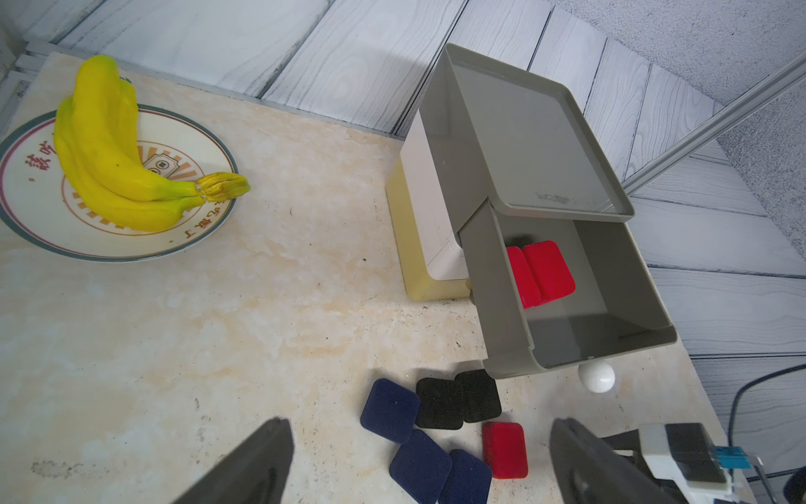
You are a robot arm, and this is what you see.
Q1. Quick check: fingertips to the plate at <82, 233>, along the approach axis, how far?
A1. 20.0 cm

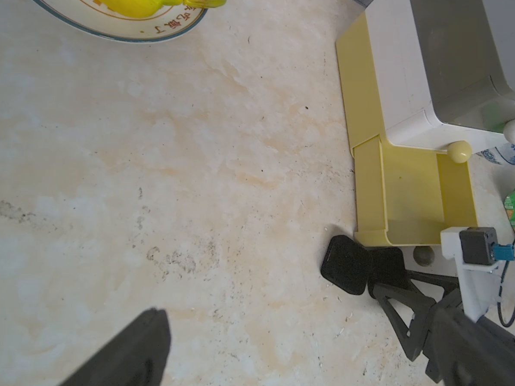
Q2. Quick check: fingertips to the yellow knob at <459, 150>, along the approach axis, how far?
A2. 25.5 cm

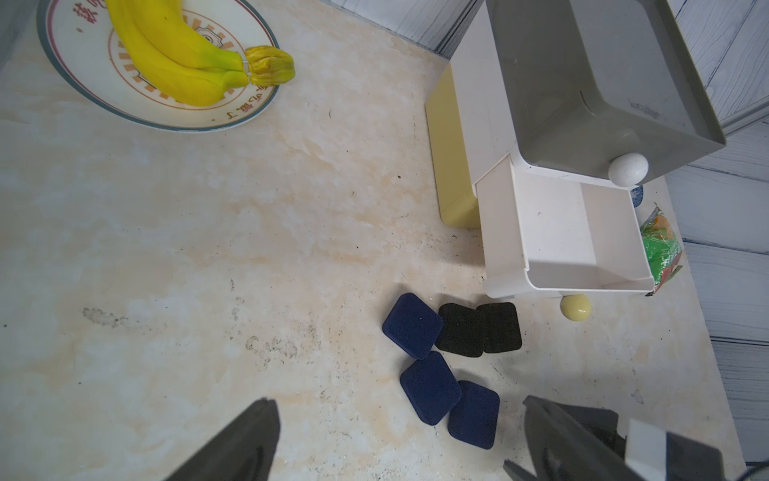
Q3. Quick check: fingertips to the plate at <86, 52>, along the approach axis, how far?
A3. 24.3 cm

